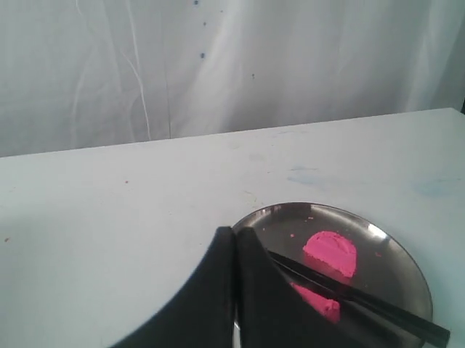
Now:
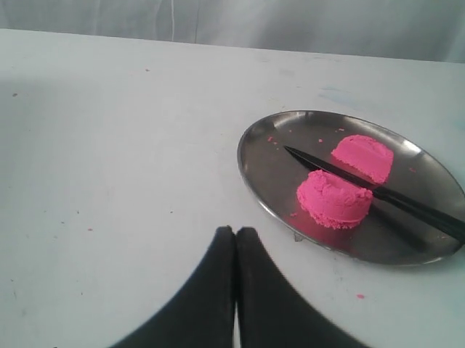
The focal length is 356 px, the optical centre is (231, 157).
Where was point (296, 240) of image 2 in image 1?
out of view
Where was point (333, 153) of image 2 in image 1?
[304, 249]
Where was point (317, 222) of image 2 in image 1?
hidden
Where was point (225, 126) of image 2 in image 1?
[203, 235]
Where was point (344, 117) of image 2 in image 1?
[312, 205]
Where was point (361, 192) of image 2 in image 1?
[329, 304]
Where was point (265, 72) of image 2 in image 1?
[237, 159]
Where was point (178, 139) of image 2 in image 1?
[161, 261]
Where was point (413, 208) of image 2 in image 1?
[379, 308]
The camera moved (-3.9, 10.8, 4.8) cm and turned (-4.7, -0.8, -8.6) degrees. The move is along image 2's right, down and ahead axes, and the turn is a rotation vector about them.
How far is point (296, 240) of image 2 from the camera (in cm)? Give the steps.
In image 1: out of view, so can't triangulate
Estimated depth ≈ 34.1 cm
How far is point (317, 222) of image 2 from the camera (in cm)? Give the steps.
In image 1: hidden, so can't triangulate
Estimated depth ≈ 35.7 cm
